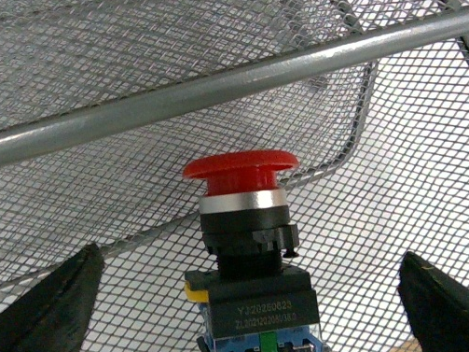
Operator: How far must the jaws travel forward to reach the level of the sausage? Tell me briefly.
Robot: I can't see the sausage here.
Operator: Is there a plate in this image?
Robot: No
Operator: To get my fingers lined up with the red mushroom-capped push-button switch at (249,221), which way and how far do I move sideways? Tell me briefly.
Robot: Roughly 0.003 m right for the red mushroom-capped push-button switch at (249,221).
